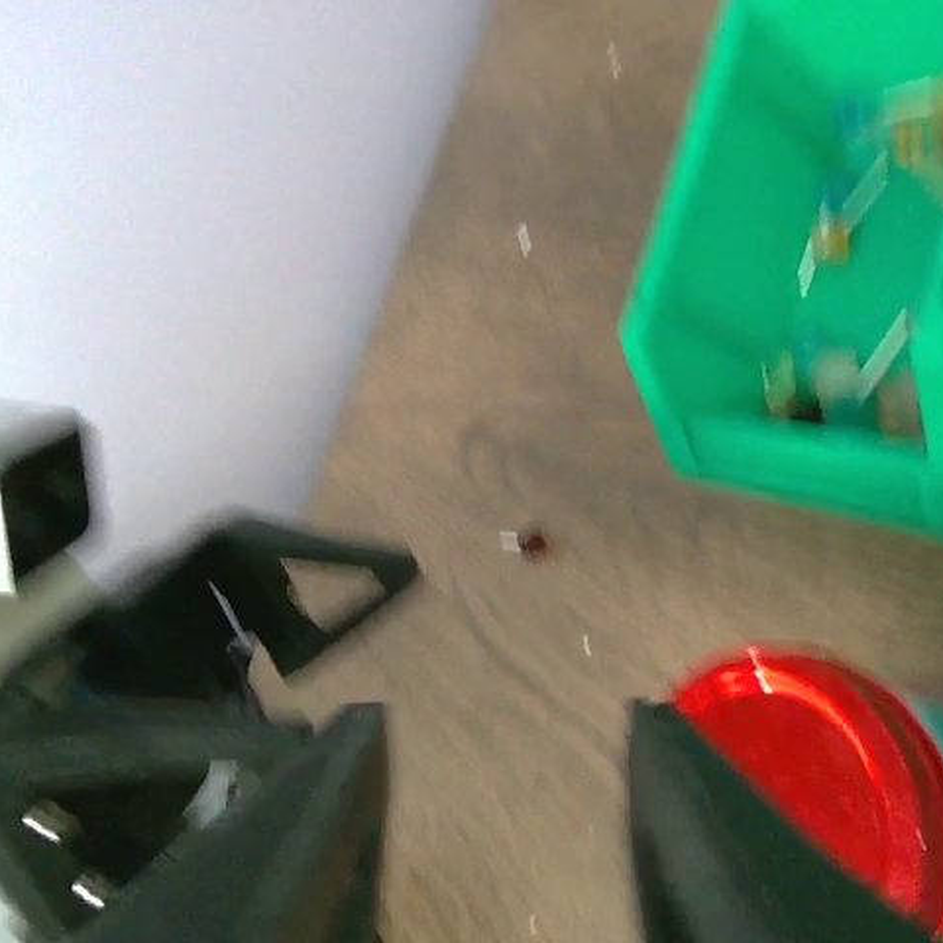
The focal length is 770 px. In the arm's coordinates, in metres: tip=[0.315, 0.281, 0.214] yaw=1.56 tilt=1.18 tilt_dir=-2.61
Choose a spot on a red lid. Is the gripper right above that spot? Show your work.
Red lid: at (832, 747)
Spot straight below the gripper: (845, 786)
Error right in the image ≈ -0.001 m
Error up in the image ≈ 0.007 m
Image right, in the arm's axes = (cos(yaw), sin(yaw)) = (cos(1.56), sin(1.56)) = (0.011, 1.000)
Image up, in the arm's axes = (-sin(yaw), cos(yaw)) = (-1.000, 0.011)
Move = error right · image right + error up · image up = -0.001 · (0.011, 1.000) + 0.007 · (-1.000, 0.011) = (-0.007, -0.001) m
Goal = tip + move = (0.315, 0.281) + (-0.007, -0.001) = (0.308, 0.280) m
Distance to move = √((-0.007)² + (-0.001)²) = 0.007 m
Lined up (within 0.02 m)? 0.007 < 0.02, so yes
